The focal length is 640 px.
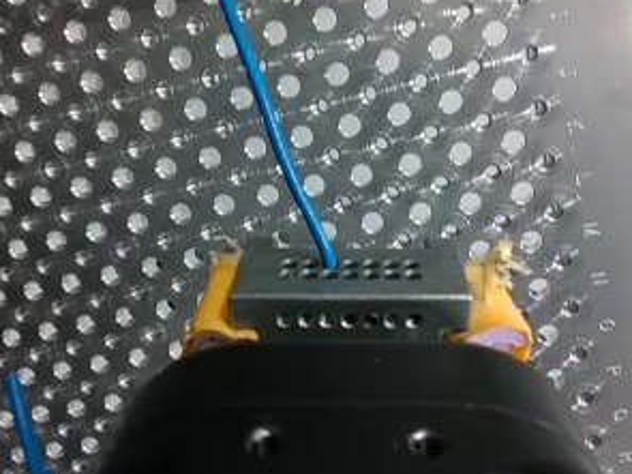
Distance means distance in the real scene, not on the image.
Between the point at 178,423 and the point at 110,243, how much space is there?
0.735 feet

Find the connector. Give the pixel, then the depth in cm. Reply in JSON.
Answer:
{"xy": [345, 279], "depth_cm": 12.1}

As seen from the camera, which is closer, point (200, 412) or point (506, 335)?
point (200, 412)

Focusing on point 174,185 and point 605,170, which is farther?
point 174,185

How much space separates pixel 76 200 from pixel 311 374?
229 mm

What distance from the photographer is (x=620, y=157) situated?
23.6 cm

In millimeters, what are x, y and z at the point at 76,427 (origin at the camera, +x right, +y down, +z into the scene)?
(-116, 92, 318)

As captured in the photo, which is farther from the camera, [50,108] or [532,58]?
[50,108]

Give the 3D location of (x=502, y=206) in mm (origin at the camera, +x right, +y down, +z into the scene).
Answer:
(73, -12, 250)

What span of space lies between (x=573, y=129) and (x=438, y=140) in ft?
0.164

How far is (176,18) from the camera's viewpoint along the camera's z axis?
0.843 ft

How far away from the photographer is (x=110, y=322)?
0.980 ft

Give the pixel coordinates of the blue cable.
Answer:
[271, 123]

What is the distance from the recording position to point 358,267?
0.125 m

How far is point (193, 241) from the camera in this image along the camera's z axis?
0.280 metres

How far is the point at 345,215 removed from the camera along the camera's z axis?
0.263m

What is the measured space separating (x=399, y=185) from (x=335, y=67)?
52mm

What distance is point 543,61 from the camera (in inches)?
9.17

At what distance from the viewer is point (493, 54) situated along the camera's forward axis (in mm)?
236
